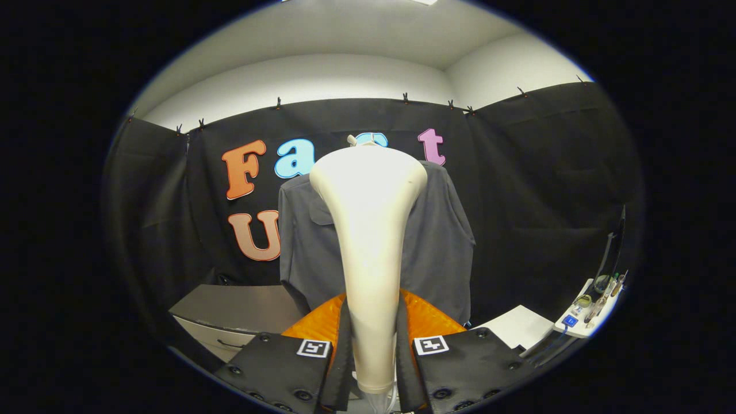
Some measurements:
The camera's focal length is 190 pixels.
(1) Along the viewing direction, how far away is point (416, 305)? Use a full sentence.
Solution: Point (416, 305) lies at roughly 10.5 cm from the camera.
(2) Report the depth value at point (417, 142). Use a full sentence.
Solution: From the lens, point (417, 142) is about 111.2 cm away.
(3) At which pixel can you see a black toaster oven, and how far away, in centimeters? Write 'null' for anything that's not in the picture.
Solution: null
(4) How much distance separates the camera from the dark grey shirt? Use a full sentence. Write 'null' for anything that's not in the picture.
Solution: The distance from the camera to the dark grey shirt is 39.5 cm.
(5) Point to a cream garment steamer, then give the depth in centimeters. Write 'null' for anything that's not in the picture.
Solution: (371, 241), 11.1 cm
